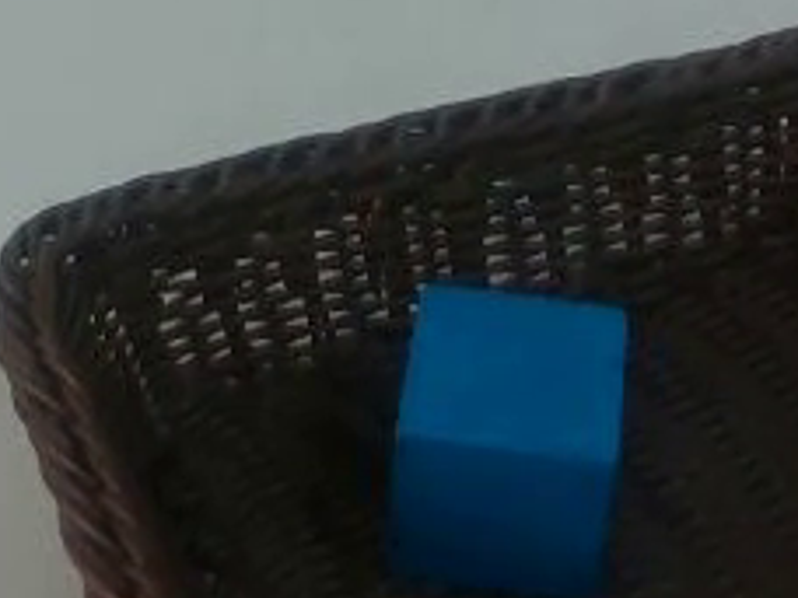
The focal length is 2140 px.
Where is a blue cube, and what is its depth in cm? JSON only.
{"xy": [512, 396], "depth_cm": 48.1}
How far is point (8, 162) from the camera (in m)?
0.645
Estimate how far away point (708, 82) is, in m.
0.564
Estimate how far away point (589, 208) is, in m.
0.566
